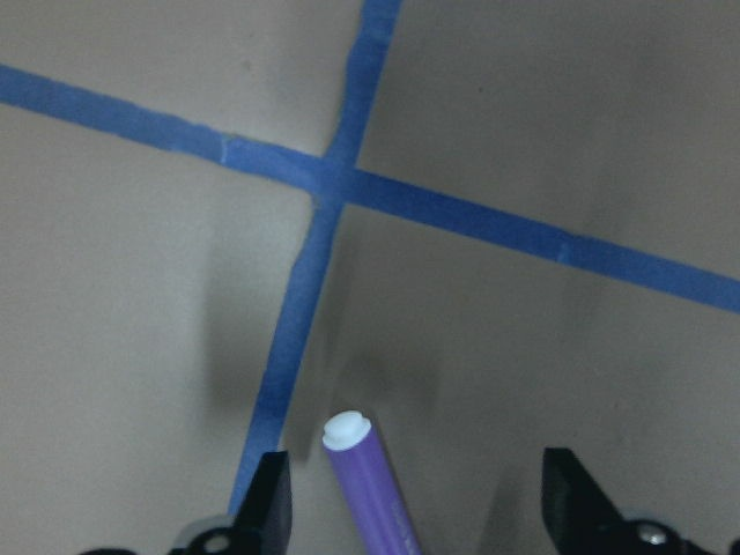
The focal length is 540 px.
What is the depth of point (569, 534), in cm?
13.0
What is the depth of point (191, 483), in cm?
17.0
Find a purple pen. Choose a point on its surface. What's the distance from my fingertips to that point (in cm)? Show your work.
Where the fingertips would meet: pixel (414, 471), depth ≈ 16.0 cm
Purple pen: pixel (371, 490), depth ≈ 16.4 cm
Forward = object depth - fingertip depth = 16.4 - 16.0 = 0.4 cm
Right of the fingertips ≈ -1.3 cm
Down from the fingertips ≈ 0.7 cm
Straight-line distance = √(forward² + right² + down²) = √(0.4² + (-1.3)² + 0.7²) = 1.5 cm
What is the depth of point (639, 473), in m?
0.177
